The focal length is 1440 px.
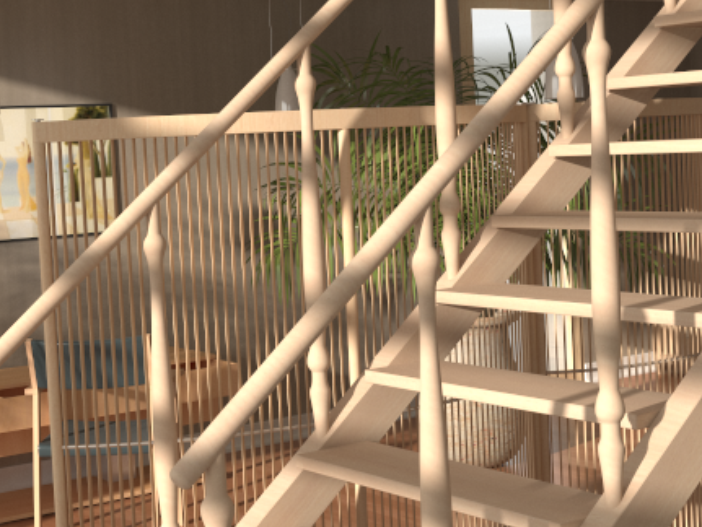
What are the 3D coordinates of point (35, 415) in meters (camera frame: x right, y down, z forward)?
(-1.24, 0.60, 5.66)

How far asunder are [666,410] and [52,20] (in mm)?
4727

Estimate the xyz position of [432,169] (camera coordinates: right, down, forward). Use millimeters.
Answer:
(134, -155, 2382)

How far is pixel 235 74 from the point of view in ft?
24.3

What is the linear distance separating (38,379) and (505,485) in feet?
10.2

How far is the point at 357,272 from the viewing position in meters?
2.28

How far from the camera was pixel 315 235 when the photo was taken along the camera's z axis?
3355 millimetres

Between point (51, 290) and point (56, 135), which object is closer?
point (51, 290)

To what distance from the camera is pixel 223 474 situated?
216 cm

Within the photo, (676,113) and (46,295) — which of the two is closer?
(46,295)

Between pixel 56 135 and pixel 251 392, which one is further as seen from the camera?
pixel 56 135

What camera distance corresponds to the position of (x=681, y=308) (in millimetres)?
2972

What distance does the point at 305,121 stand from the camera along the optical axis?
3.34 metres

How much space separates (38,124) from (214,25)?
404 cm

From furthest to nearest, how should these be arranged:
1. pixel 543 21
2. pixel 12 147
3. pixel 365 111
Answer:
1. pixel 543 21
2. pixel 12 147
3. pixel 365 111

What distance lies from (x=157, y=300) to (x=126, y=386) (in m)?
0.40

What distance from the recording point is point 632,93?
3.95m

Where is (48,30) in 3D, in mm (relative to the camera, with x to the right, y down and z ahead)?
(-1435, -1107, 6793)

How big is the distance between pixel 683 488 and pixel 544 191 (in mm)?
1212

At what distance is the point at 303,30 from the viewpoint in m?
3.33

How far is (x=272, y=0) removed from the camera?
24.7ft

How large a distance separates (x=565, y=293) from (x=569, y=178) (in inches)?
22.5

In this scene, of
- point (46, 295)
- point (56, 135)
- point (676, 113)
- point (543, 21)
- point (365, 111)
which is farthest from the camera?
point (543, 21)
